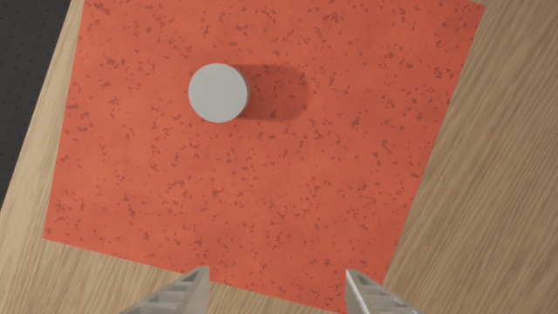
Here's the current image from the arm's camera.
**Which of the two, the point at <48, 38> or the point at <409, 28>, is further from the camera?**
point at <48, 38>

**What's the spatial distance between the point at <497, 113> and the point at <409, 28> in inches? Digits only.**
5.7

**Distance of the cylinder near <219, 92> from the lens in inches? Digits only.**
15.6

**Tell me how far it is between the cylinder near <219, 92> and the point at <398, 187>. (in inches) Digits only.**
9.5

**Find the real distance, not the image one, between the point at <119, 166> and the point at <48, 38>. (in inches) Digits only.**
33.4

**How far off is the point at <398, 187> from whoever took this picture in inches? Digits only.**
18.5

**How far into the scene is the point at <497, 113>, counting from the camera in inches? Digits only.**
17.9

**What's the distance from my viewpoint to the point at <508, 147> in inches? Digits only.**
18.2

